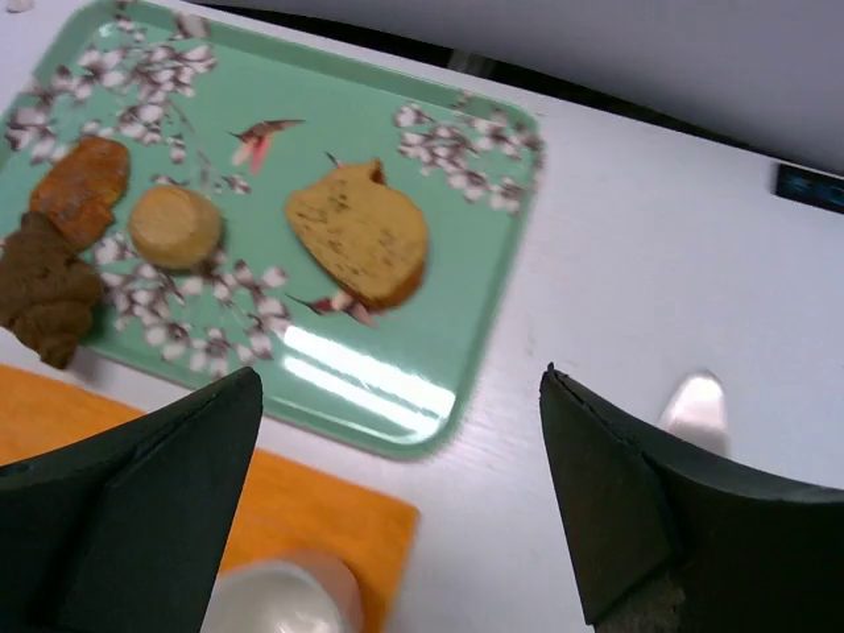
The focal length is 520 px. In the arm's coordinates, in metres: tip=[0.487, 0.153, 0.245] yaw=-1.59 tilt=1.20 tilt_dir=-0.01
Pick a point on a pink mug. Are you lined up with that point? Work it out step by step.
Pink mug: pixel (284, 595)
Spot straight below the gripper: (418, 445)
Error right in the picture ~ -0.062 m
Error up in the picture ~ -0.079 m
Picture right, in the arm's axes = (cos(yaw), sin(yaw)) = (cos(-1.59), sin(-1.59)) = (-0.019, -1.000)
Picture up, in the arm's axes = (-sin(yaw), cos(yaw)) = (1.000, -0.019)
Move = error right * picture right + error up * picture up = -0.062 * (-0.019, -1.000) + (-0.079) * (1.000, -0.019) = (-0.078, 0.064) m
Target = tip + move = (0.487, 0.153) + (-0.078, 0.064) = (0.409, 0.217) m
Length of the move = sqrt((-0.078)**2 + 0.064**2) = 0.101 m
Lined up (within 0.02 m)? 0.101 >= 0.02, so no
